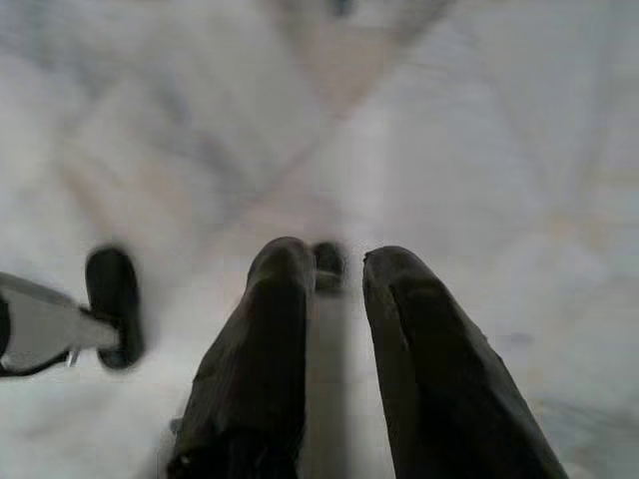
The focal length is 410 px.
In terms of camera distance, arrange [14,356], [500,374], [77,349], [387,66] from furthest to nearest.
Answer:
[387,66]
[77,349]
[14,356]
[500,374]

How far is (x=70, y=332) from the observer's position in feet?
1.579

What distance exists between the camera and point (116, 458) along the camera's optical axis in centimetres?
68.2

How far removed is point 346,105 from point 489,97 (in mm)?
217

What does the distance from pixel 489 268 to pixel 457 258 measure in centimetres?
5.3

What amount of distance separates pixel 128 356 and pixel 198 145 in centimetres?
35.4

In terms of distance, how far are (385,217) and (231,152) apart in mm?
260

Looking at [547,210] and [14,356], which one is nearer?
[14,356]

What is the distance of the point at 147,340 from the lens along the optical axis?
0.657 metres

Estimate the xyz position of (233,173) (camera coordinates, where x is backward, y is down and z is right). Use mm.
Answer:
(-627, -100, -135)

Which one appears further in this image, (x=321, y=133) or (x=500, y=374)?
(x=321, y=133)

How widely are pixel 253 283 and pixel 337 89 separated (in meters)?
0.584

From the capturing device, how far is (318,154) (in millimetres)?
621

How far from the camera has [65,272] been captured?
651mm

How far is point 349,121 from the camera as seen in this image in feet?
2.014

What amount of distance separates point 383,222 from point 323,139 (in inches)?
6.21

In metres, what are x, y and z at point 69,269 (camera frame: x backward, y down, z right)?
(-0.650, 0.052, -0.407)

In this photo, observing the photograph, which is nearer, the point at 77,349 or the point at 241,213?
the point at 77,349

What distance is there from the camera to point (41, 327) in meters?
0.430

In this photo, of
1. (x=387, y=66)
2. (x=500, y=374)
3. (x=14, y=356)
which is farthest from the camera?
(x=387, y=66)

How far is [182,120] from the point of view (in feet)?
2.039

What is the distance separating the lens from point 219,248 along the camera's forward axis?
63.8 cm

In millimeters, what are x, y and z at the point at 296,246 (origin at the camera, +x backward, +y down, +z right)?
(-89, 2, -5)
